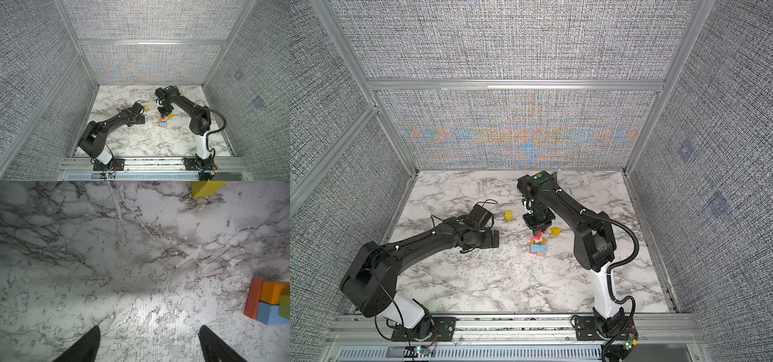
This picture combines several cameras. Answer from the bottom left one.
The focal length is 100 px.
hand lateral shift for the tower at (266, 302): Right: 0.17 m.
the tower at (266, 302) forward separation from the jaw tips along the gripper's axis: 0.05 m.
